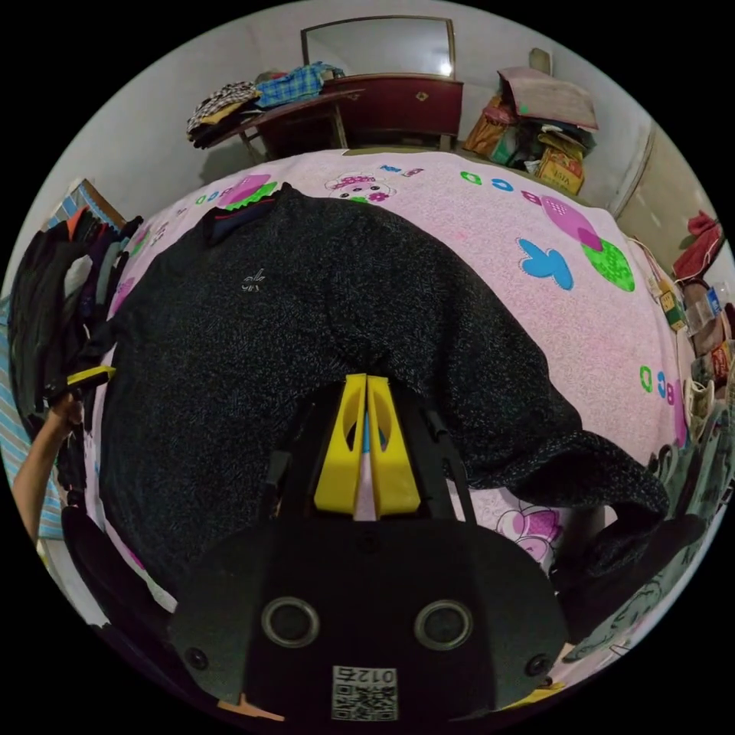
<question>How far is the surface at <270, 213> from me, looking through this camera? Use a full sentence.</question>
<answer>The distance from the camera to the surface at <270, 213> is 27 centimeters.</answer>
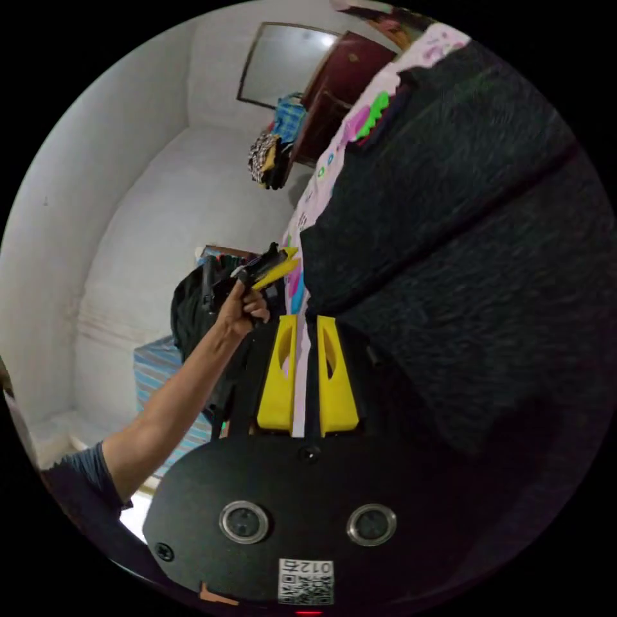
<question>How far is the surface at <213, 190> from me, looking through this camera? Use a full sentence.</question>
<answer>The distance from the camera to the surface at <213, 190> is 185 centimeters.</answer>
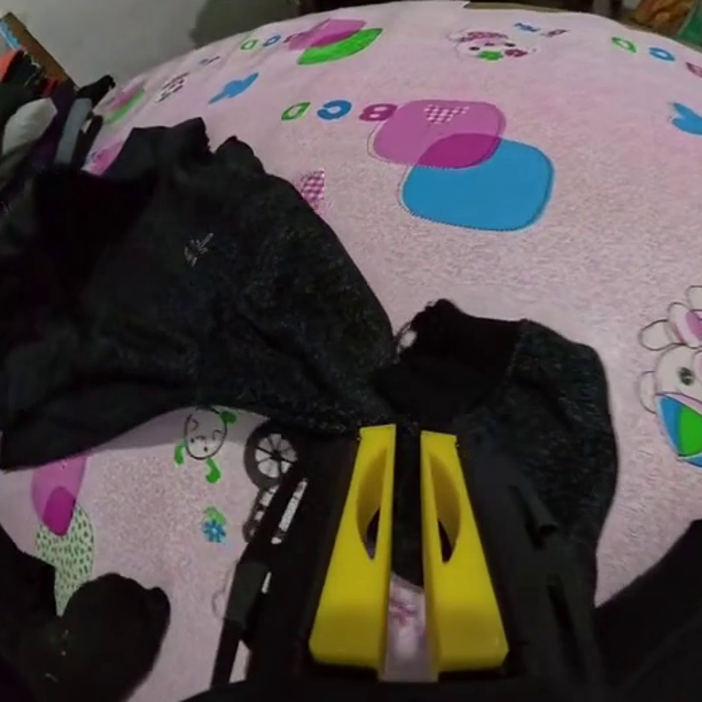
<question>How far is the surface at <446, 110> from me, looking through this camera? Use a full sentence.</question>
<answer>The distance from the camera to the surface at <446, 110> is 40 centimeters.</answer>
